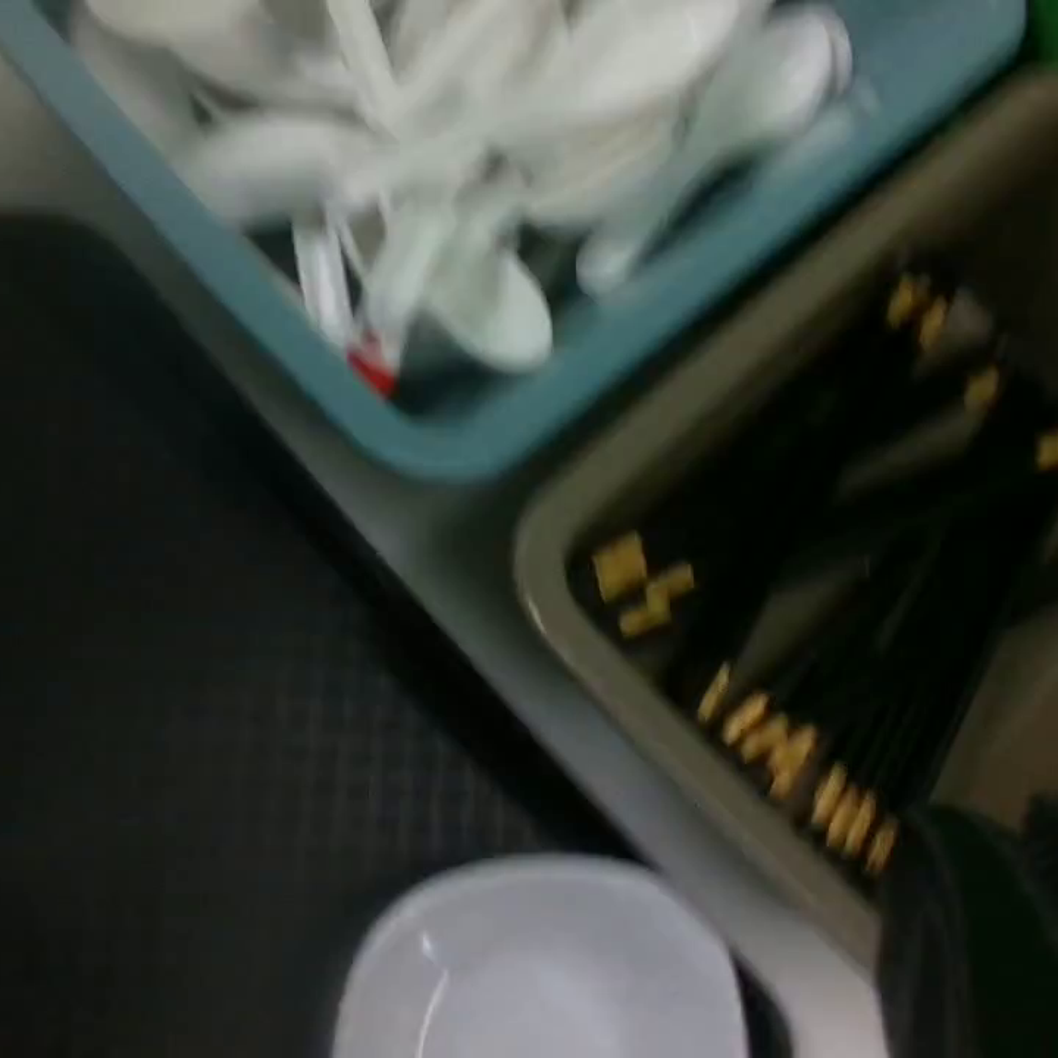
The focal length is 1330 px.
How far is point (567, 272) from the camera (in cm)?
42.5
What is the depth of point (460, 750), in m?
0.422
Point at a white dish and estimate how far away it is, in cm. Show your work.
Position in the image: (542, 957)
Edge pixels: (357, 957), (728, 957)
Size in pixels = 728 − 357 = 371 px
Real size ≈ 11.2 cm
Distance = focal length × real size / size in pixels = 1330 × 11.2 / 371 = 40.2 cm
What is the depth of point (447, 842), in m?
0.414
